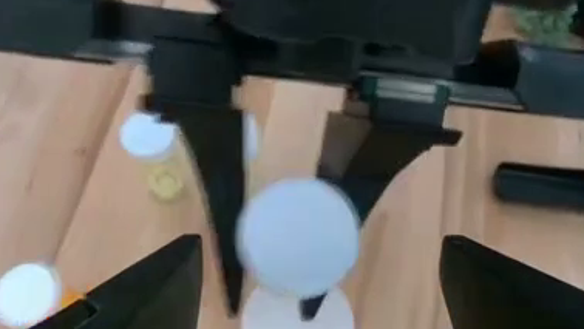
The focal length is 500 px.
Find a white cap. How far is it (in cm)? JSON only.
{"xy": [300, 220], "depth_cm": 10.9}
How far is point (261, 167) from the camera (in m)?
0.300
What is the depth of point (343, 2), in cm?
8.4
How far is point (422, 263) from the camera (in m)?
0.278
